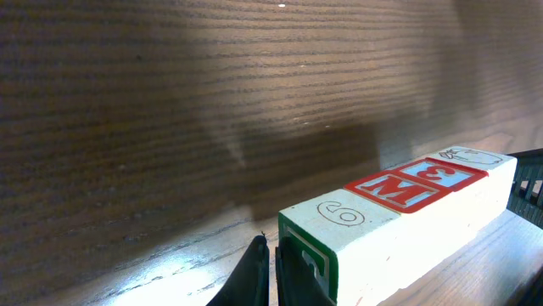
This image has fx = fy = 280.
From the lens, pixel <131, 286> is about 3.8 inches away.
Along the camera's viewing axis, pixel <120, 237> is 3.7 inches out.
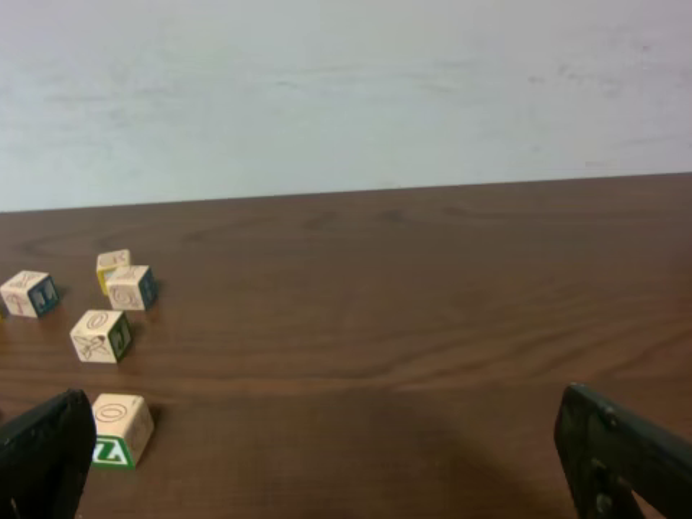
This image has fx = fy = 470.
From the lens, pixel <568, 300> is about 16.1 inches away.
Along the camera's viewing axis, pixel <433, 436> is 11.5 inches out.
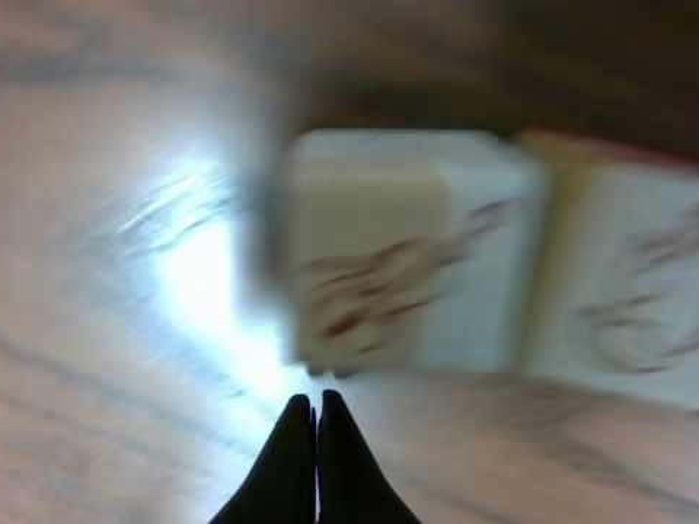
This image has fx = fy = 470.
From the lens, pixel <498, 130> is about 3.3 inches away.
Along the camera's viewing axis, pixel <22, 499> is 4.9 inches out.
